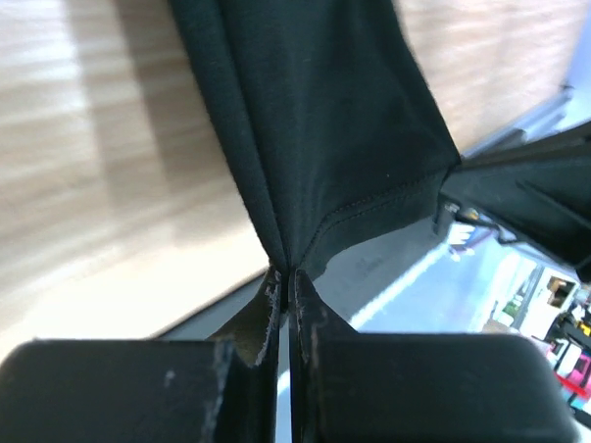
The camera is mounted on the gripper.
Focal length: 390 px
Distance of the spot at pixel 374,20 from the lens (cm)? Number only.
20.2
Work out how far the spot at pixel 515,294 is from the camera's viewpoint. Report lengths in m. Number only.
1.122
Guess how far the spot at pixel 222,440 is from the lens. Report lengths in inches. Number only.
1.3
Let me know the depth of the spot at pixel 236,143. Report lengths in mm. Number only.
158
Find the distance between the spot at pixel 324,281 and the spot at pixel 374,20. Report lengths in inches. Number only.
7.0
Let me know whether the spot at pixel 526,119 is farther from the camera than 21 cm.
yes
